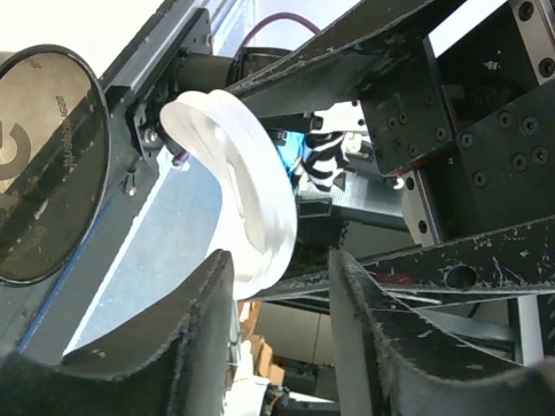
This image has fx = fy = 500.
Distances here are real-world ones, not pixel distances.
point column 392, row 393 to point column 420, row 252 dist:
98 millimetres
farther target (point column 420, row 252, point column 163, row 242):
point column 163, row 242
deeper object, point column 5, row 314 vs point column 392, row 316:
point column 5, row 314
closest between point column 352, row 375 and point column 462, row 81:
point column 352, row 375
